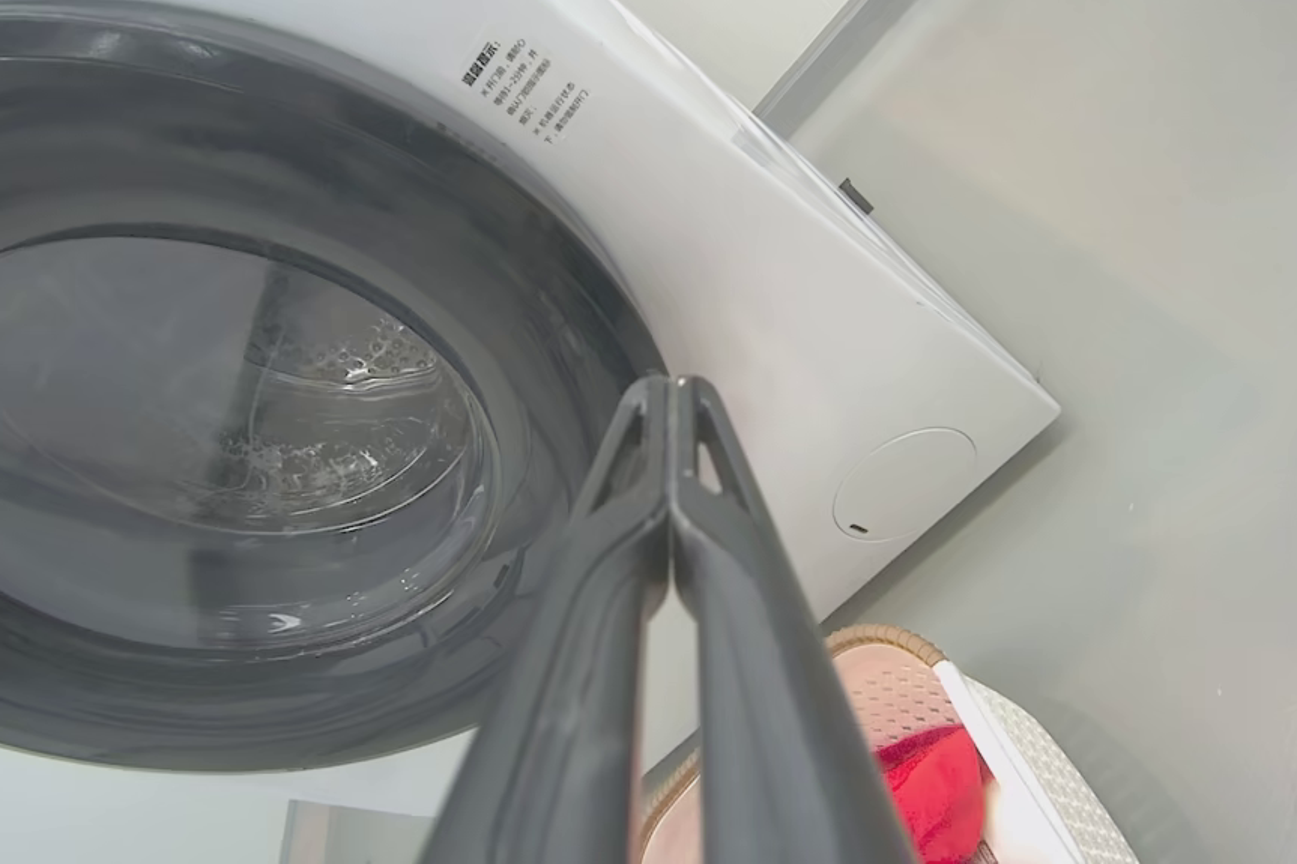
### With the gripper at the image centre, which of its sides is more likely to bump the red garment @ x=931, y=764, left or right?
right

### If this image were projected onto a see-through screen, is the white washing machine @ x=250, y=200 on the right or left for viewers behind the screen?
right

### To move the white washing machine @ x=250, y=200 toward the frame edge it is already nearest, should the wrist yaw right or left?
right

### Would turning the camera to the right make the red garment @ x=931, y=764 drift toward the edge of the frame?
no

